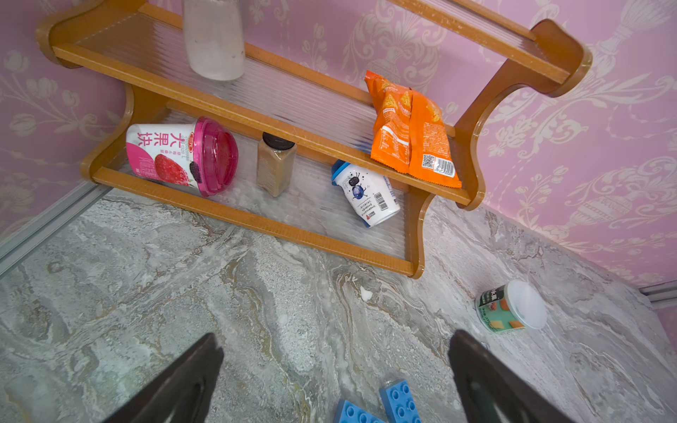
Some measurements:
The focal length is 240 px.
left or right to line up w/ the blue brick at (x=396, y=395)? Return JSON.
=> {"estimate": "right"}
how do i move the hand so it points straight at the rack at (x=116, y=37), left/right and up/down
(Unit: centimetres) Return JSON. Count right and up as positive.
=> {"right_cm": -25.1, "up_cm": 12.9}
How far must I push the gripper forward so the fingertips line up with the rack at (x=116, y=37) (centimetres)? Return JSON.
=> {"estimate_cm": 26.2}
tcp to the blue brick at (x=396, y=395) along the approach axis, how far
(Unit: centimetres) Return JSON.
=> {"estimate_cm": 9.6}
